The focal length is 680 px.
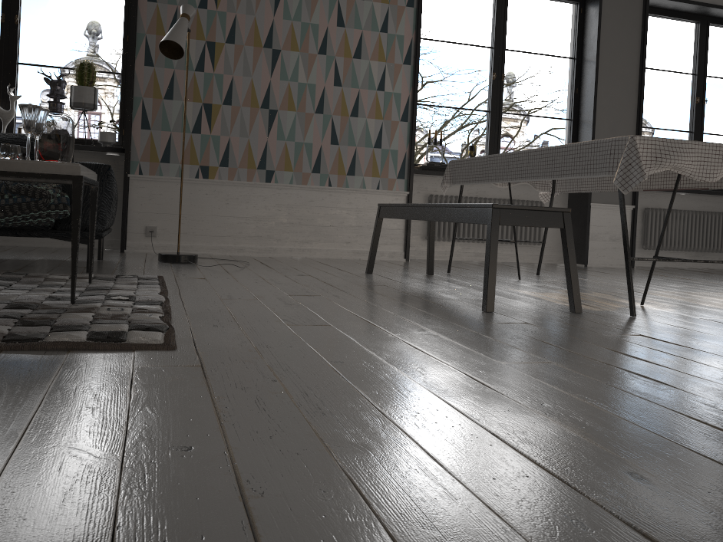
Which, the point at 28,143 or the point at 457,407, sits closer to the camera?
the point at 457,407

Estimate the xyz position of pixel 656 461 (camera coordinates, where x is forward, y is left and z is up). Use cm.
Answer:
(115, -49, -31)

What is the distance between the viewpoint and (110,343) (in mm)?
1785

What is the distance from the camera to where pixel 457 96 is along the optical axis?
39.0 m

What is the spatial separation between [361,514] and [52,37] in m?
36.9

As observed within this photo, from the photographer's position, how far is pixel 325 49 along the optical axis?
5484mm

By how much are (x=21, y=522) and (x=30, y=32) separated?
1457 inches

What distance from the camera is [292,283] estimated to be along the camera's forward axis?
3600mm

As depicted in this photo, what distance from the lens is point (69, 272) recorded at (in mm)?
3534

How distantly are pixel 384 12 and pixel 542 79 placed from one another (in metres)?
37.7

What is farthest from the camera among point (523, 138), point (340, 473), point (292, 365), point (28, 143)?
point (523, 138)

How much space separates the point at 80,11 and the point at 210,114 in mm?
32389

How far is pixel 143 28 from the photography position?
16.6 feet

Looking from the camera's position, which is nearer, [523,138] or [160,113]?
[160,113]

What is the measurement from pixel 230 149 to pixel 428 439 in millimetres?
4478

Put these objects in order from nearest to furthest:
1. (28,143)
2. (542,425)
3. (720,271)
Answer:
(542,425) < (28,143) < (720,271)

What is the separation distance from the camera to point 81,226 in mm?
3538

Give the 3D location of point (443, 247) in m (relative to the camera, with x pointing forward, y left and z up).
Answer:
(6.28, -0.75, 0.22)

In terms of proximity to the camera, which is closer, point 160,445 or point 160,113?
point 160,445

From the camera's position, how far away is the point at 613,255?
648 centimetres

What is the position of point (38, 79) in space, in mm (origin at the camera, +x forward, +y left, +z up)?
(32444, 15794, 9371)

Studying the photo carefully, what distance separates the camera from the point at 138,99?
510cm

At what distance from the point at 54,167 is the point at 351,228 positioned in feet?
11.6
